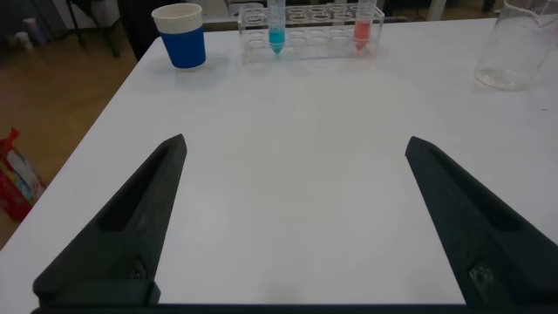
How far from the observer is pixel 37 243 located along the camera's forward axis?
0.256m

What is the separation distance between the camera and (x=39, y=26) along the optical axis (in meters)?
2.488

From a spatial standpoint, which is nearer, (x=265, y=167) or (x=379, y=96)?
(x=265, y=167)

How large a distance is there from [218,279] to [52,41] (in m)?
3.305

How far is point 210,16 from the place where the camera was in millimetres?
1976

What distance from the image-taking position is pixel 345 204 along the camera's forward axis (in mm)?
276

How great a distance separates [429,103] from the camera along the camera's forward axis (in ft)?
1.289

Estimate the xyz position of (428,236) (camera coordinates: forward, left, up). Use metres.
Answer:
(0.247, -0.136, -0.071)

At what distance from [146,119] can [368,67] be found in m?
0.360

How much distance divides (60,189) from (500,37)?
577mm

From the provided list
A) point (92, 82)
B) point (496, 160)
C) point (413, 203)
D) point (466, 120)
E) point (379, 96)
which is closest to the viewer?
point (413, 203)

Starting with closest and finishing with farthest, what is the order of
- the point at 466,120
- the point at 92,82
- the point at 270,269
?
1. the point at 270,269
2. the point at 466,120
3. the point at 92,82

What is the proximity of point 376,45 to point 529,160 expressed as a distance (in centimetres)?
29.6

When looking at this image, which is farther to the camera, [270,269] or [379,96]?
[379,96]

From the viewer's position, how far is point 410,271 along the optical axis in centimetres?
22.6

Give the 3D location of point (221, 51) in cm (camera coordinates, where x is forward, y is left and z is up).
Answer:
(54.2, 10.1, 20.2)

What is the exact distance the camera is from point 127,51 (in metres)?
2.352

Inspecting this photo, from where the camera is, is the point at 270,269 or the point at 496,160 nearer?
the point at 270,269

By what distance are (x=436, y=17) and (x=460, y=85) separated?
5.460 feet

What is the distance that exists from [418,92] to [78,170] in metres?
0.464

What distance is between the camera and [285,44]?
0.483m

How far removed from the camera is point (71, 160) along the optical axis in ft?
1.097

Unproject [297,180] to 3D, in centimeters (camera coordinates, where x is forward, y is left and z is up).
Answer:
(30.0, -2.5, -2.6)
